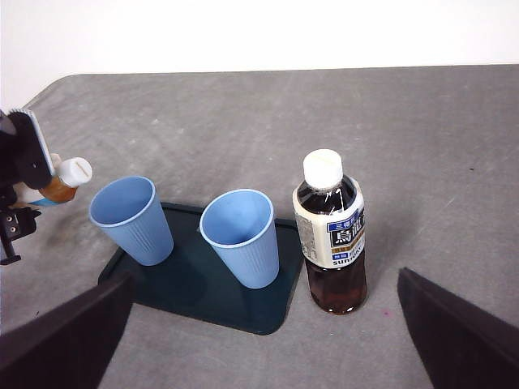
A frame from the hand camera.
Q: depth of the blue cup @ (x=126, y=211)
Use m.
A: 0.494 m
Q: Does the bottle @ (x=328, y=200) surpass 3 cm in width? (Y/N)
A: Y
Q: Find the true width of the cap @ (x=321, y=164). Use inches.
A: 1.1 in
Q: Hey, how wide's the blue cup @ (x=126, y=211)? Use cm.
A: 7.6 cm
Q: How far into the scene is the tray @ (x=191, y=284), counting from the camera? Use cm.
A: 47.3 cm
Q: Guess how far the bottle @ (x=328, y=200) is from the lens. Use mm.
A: 297 mm
